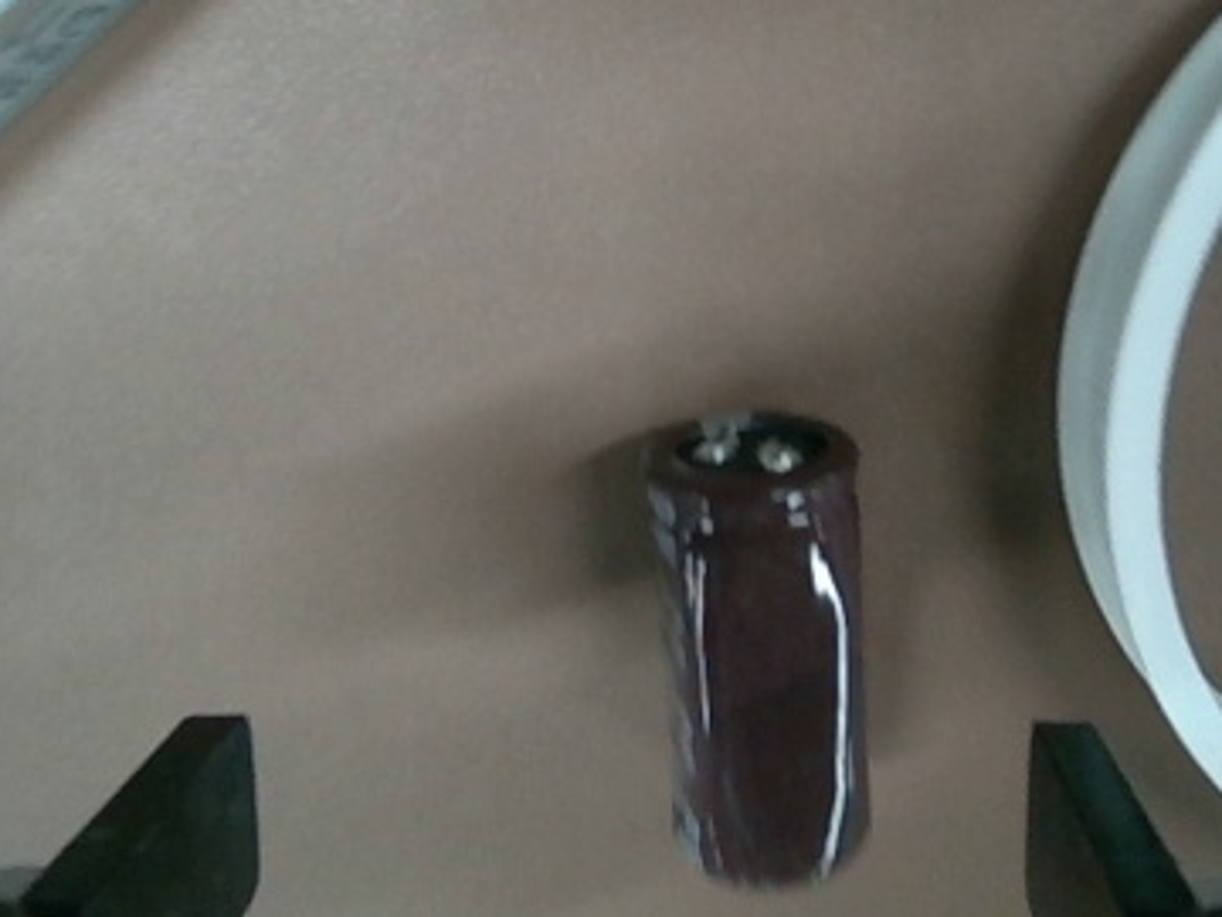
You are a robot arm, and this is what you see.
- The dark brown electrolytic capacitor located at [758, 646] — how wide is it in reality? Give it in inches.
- 1.0in
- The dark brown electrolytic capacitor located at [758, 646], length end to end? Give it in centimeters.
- 6.6cm
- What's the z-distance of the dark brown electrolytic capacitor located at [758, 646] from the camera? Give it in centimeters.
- 17.6cm
